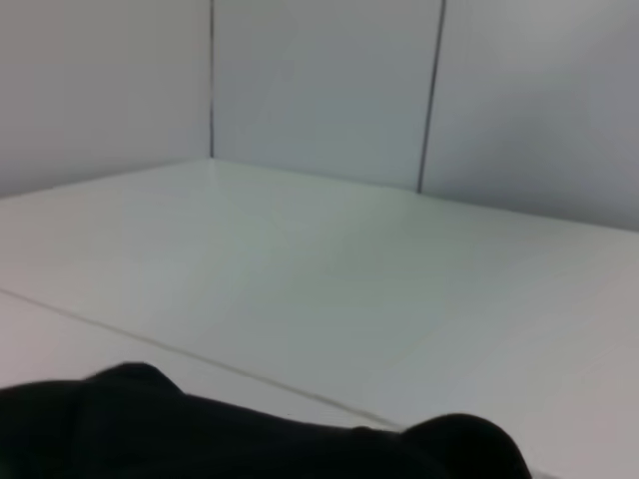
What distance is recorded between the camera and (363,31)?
922mm

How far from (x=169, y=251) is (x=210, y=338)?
0.668 feet

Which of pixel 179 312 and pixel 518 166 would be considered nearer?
pixel 179 312

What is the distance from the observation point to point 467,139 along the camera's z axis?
2.932 ft

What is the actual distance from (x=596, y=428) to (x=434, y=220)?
46.0 cm

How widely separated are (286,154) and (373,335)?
624 mm

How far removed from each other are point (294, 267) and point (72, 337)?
0.226 meters

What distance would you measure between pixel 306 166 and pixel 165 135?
245 mm

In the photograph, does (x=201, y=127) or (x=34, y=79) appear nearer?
(x=34, y=79)

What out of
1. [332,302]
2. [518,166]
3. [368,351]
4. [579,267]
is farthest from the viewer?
[518,166]

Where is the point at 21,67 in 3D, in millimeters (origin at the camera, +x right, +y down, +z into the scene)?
(-405, -232, 813)

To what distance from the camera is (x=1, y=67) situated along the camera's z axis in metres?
0.794

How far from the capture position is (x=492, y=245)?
708mm

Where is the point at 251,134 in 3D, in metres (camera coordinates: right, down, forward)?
(-0.131, -0.188, 1.065)

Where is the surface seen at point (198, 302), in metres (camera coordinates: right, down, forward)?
(-0.107, 0.052, 0.511)

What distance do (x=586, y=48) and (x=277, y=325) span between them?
1.940 feet

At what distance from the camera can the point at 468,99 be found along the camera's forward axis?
87.9 centimetres

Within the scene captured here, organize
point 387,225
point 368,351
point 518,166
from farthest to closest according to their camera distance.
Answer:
point 518,166, point 387,225, point 368,351

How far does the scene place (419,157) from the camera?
934mm

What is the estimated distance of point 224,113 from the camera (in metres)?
1.080

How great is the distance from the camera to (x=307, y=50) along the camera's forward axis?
973 millimetres

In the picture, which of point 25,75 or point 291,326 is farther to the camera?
point 25,75

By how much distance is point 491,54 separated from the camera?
85.1 centimetres
